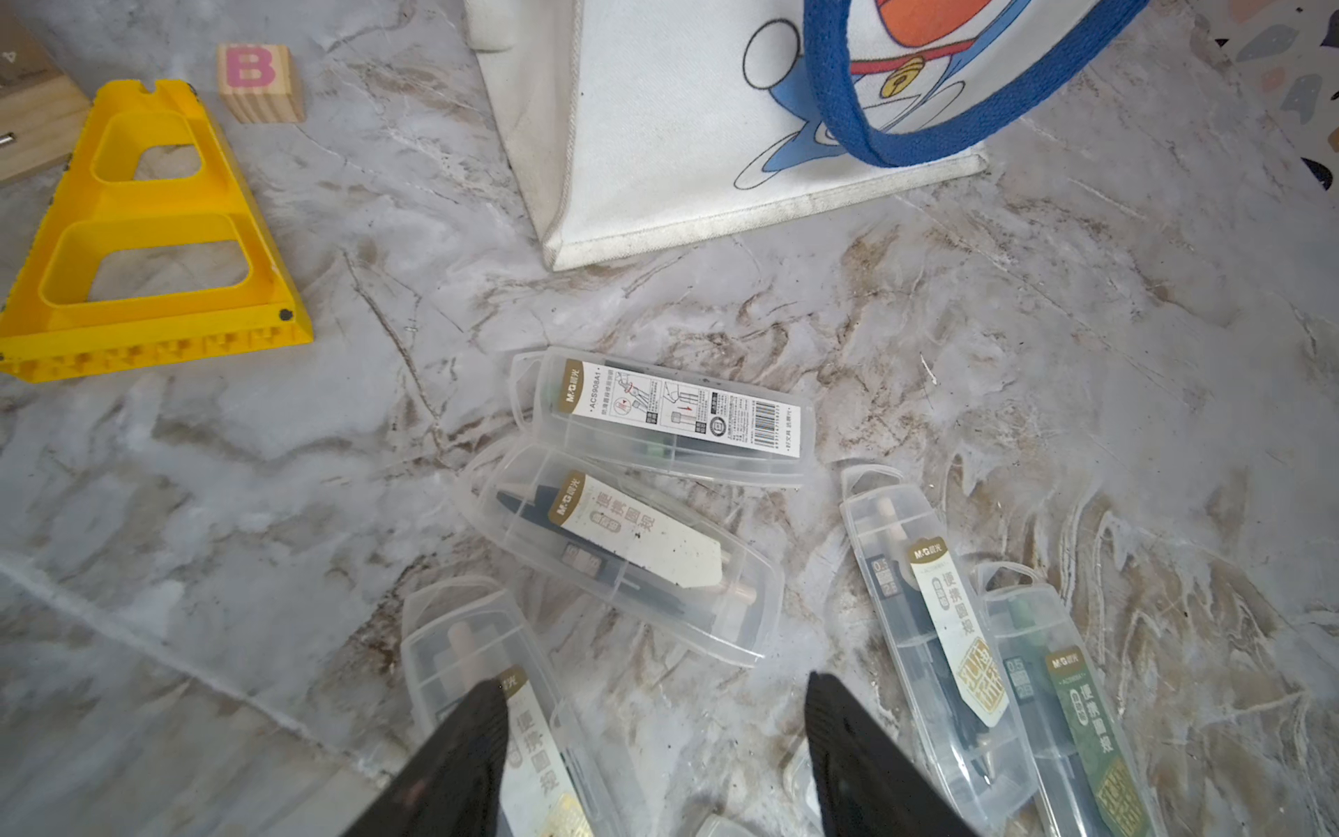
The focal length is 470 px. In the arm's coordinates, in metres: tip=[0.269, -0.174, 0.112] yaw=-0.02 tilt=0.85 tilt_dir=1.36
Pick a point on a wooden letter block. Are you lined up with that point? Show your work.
Wooden letter block: pixel (258, 79)
Going straight down, the gripper lands at: (607, 663)
Error right in the picture ≈ -0.177 m
Error up in the picture ≈ 0.241 m
Picture right, in the arm's axes = (cos(yaw), sin(yaw)) = (cos(-0.02), sin(-0.02)) = (1.000, -0.020)
Picture up, in the arm's axes = (-sin(yaw), cos(yaw)) = (0.020, 1.000)
Move = error right × picture right + error up × picture up = -0.177 × (1.000, -0.020) + 0.241 × (0.020, 1.000) = (-0.172, 0.245) m
Target = tip + move = (0.269, -0.174) + (-0.172, 0.245) = (0.097, 0.071) m
Distance to move = √((-0.172)² + 0.245²) = 0.299 m
Lined up (within 0.02 m)? 0.299 ≥ 0.02, so no
